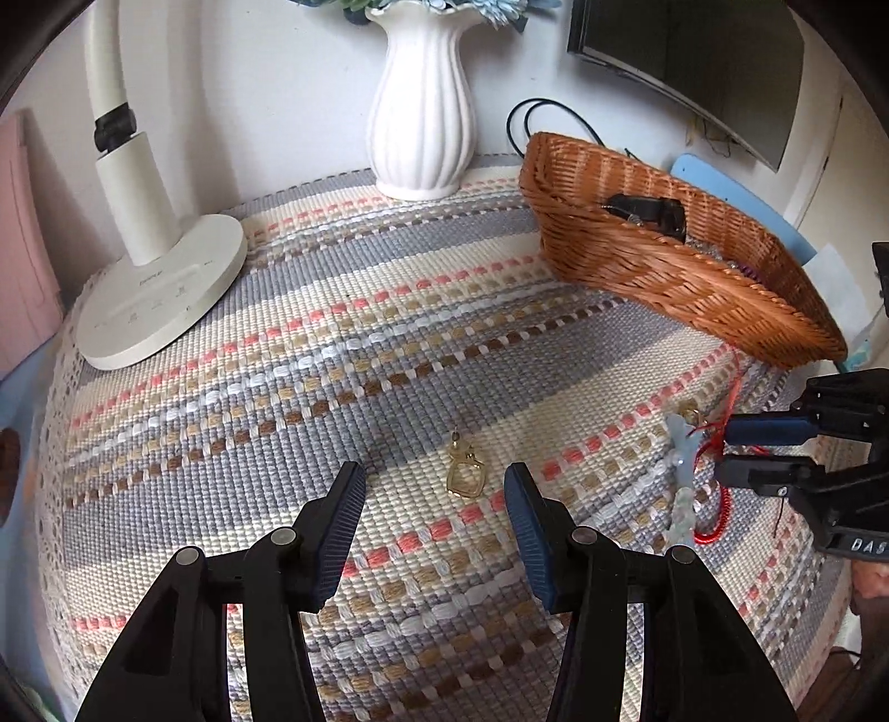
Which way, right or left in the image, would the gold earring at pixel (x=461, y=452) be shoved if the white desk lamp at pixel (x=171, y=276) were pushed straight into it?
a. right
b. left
a

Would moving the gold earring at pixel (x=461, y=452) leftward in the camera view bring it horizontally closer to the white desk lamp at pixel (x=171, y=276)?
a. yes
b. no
a

